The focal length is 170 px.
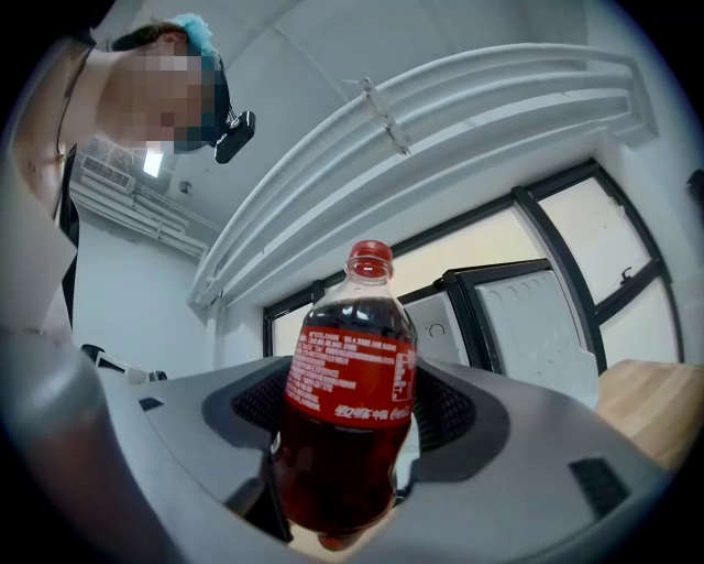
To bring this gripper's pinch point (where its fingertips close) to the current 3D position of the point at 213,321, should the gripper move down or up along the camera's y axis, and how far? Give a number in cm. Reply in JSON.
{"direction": "down", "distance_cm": 50.6}

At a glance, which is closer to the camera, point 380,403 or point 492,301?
point 380,403

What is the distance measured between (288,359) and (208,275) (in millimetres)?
1963

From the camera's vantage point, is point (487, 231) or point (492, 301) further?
point (487, 231)

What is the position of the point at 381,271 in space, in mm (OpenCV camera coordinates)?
(19, -5, 110)

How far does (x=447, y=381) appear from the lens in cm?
6.9

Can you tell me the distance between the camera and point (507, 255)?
0.764m

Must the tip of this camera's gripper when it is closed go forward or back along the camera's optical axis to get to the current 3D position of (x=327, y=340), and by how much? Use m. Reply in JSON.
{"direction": "back", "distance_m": 0.024}

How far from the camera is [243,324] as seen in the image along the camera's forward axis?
1619 millimetres

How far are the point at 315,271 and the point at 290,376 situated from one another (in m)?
1.274

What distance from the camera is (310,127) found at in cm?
141.0

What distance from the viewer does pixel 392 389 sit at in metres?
0.077

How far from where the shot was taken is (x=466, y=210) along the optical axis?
0.922 m

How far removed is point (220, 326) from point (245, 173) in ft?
6.839

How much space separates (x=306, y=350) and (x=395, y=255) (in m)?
1.160

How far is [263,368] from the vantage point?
7.9 centimetres

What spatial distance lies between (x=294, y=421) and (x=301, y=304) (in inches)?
61.93

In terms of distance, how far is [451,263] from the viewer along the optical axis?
95.7cm

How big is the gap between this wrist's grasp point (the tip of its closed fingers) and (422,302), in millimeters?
270

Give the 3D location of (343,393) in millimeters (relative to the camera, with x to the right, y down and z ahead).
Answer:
(-5, 56, 72)

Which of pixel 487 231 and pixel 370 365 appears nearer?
pixel 370 365

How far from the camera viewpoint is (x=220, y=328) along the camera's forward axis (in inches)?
74.17

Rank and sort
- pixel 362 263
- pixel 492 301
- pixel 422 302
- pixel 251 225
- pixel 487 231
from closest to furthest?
1. pixel 362 263
2. pixel 492 301
3. pixel 422 302
4. pixel 487 231
5. pixel 251 225

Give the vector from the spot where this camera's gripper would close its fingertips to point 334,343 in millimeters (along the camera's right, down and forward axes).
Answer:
(-2, -21, -26)

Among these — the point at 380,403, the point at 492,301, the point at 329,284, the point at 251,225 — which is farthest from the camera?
the point at 329,284

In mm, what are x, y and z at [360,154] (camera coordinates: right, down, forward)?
(36, -635, 734)

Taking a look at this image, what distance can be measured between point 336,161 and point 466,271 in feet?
2.789
